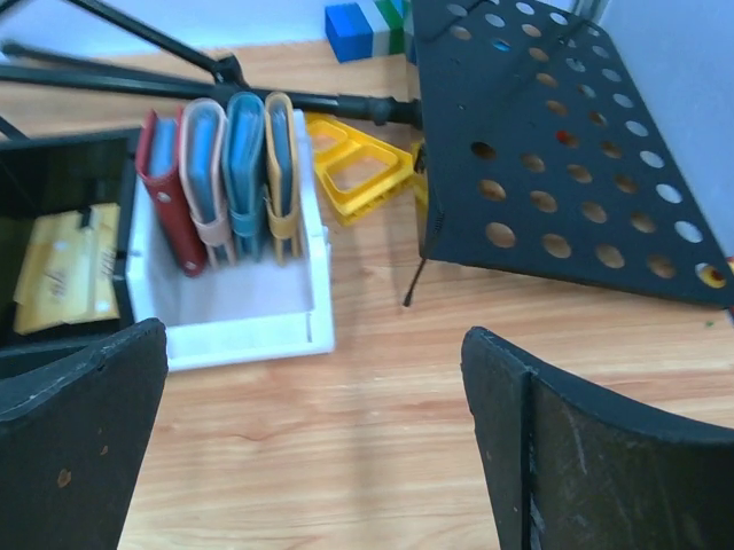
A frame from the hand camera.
The surface at (x=47, y=131) appears at a camera distance of 0.463 m.
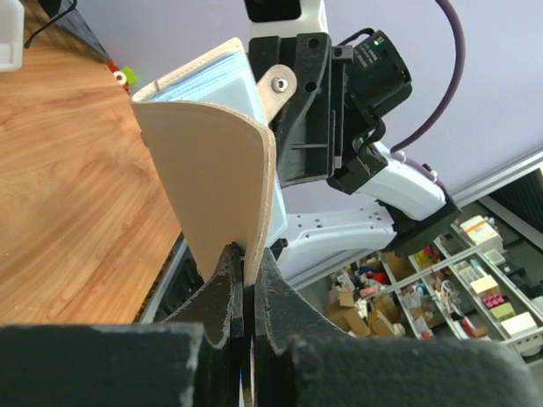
The surface at (x=125, y=224) appears at a camera distance of 0.489 m.
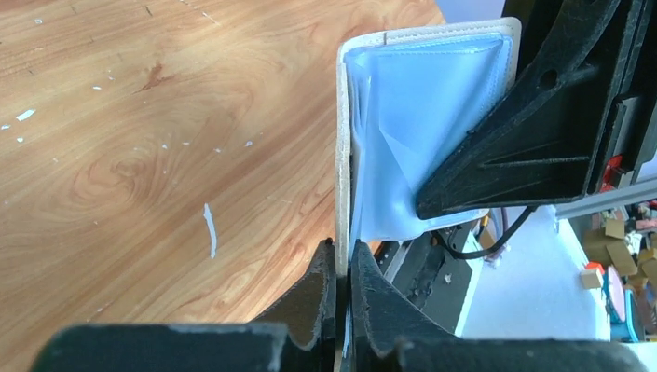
The surface at (x=522, y=115) appears at a camera distance of 0.163 m.
